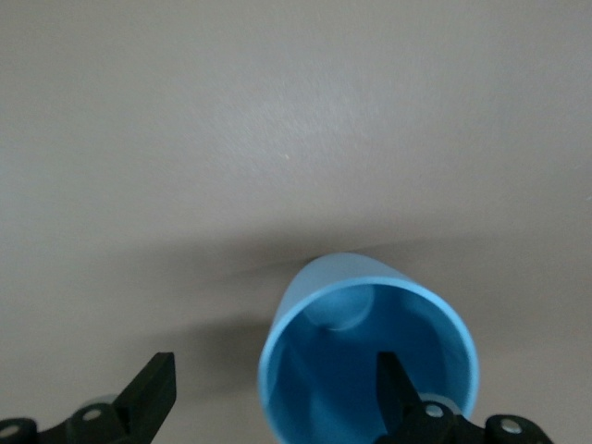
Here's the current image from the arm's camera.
1. What distance is the spot at pixel <207, 415> from the camera at, in centimetres?
24.9
2. I want to know how far the cup at <368, 356> is from the camera. Answer in centimetres.
21.3
3. Estimate how far from the lens the spot at pixel <410, 143> is. Answer in centimetres.
22.5
4. Let me know the depth of the spot at pixel <44, 124>. Answer in centimetres.
22.0
